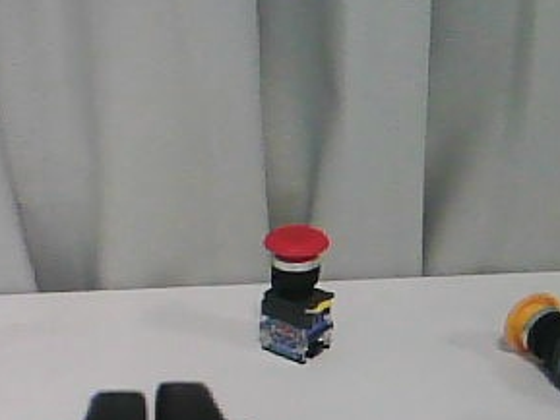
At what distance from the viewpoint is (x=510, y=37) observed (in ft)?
2.088

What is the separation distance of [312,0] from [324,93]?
6.2 cm

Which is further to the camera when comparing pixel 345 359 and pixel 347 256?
pixel 347 256

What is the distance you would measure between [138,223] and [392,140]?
186 millimetres

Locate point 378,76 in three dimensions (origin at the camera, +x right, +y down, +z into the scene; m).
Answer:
(0.064, -0.087, 0.632)

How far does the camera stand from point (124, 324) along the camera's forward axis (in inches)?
25.06

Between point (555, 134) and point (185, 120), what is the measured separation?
9.76 inches

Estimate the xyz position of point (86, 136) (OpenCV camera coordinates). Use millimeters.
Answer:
(-135, -52, 653)

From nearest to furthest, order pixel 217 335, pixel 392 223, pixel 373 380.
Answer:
1. pixel 373 380
2. pixel 217 335
3. pixel 392 223

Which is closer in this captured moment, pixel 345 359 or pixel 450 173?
pixel 345 359

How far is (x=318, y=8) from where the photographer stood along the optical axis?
62.2 centimetres

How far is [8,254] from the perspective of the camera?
674mm

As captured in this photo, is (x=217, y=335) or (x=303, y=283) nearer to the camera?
(x=303, y=283)

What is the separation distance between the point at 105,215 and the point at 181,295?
7.9cm

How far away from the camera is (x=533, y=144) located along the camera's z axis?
66.6cm

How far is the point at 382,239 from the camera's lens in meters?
0.695

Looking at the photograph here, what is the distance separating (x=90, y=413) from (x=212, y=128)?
53.8 centimetres

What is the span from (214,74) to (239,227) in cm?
11.6

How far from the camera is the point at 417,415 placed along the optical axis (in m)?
0.536

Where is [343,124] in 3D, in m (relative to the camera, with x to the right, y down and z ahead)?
(0.042, -0.057, 0.644)

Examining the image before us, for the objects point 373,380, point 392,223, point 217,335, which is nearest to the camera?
point 373,380

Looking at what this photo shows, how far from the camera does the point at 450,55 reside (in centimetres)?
66.0

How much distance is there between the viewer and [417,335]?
2.037 feet
